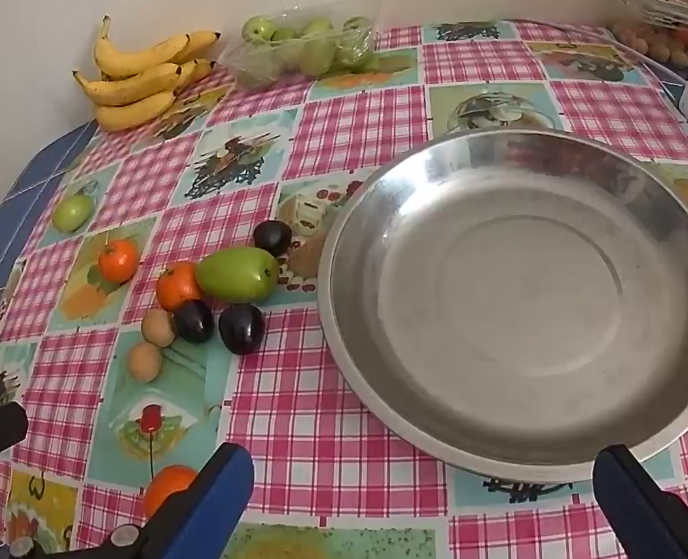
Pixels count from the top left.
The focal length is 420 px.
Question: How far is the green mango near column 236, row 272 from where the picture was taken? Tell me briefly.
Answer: 0.248 m, roughly.

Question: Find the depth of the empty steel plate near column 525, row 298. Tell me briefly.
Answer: 0.218 m, roughly.

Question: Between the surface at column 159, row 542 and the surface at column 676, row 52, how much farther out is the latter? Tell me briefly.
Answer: Roughly 0.263 m.

